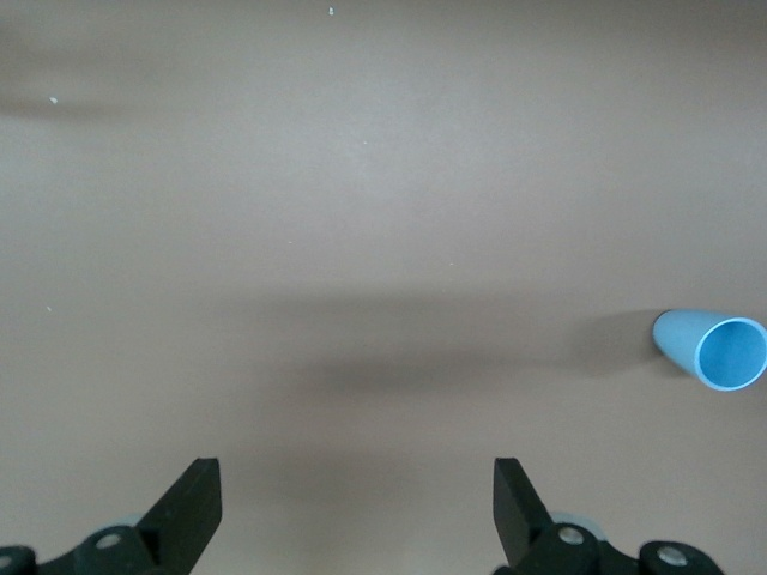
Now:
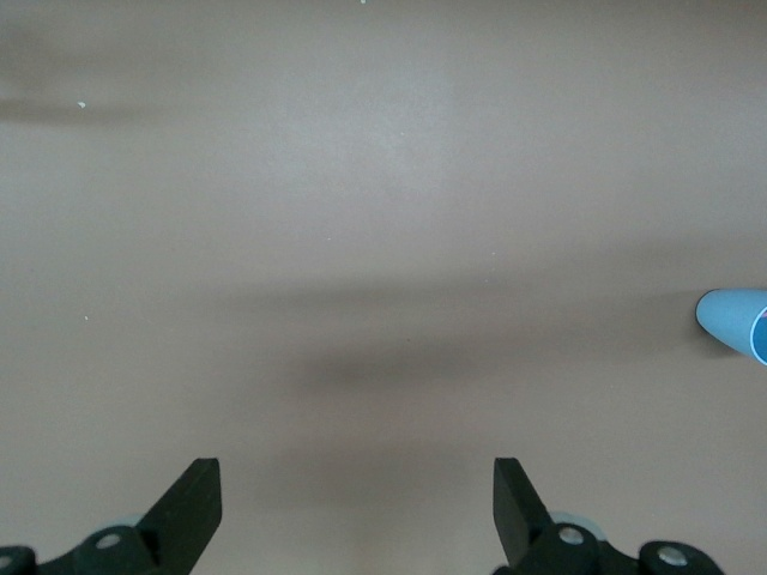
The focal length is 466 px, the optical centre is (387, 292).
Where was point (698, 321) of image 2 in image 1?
[653, 341]
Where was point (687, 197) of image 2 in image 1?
[645, 217]
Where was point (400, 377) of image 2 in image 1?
[356, 382]
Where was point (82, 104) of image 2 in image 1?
[54, 101]
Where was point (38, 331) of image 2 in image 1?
[3, 319]
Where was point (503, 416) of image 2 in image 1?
[458, 425]
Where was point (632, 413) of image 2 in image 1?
[586, 430]
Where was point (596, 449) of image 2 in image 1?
[549, 464]
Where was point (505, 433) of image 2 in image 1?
[459, 442]
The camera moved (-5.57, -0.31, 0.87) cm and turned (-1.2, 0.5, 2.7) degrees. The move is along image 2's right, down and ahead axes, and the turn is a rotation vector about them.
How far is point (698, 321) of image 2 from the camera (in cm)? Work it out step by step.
In image 1: (653, 341)
Lens distortion: small
Without the rotation = (653, 341) rotated by (1.2, -0.5, -2.7) degrees = (649, 319)
Shift in x = 649 − 698 = -49 px
Pixels from centre = 649 − 387 = 262 px
Depth = (focal length × move right − pixels from centre × move ahead) / shift = (466 × (-5.57) − 262 × 0.87) / (-49) = (-2595.62 − 227.94) / (-49) = -2823.56 / (-49) = 57.6 cm
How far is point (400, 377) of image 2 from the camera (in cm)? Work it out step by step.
In image 1: (356, 382)
Lens distortion: small
Without the rotation = (356, 382) rotated by (1.2, -0.5, -2.7) degrees = (356, 373)
Shift in x = 356 − 400 = -44 px
Pixels from centre = 356 − 387 = -31 px
Depth = (focal length × move right − pixels from centre × move ahead) / shift = (466 × (-5.57) − (-31) × 0.87) / (-44) = (-2595.62 − (-26.97)) / (-44) = -2568.65 / (-44) = 58.4 cm
